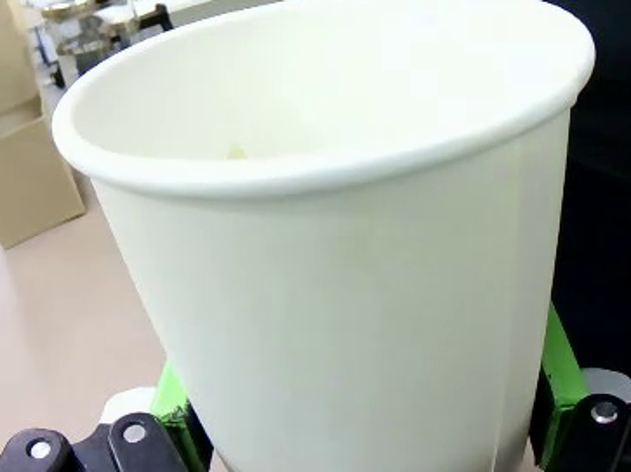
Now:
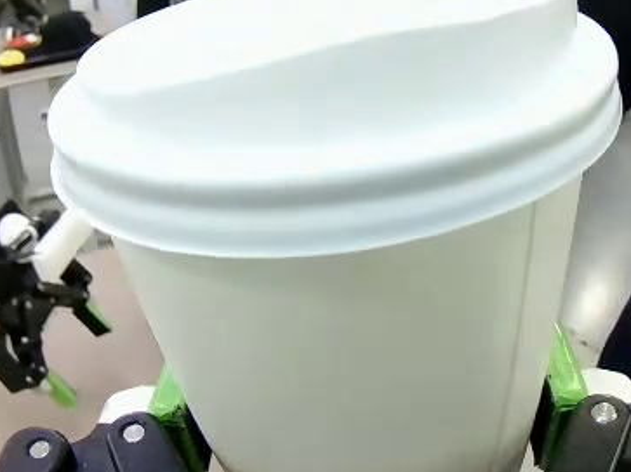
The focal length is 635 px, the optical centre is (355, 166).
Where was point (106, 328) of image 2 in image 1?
out of view
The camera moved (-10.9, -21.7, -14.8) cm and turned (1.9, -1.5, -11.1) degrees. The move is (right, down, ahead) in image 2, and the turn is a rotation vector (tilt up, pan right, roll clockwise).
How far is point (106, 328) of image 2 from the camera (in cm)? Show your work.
Same point in image 1: out of view, so can't triangulate
Depth ≈ 58.4 cm
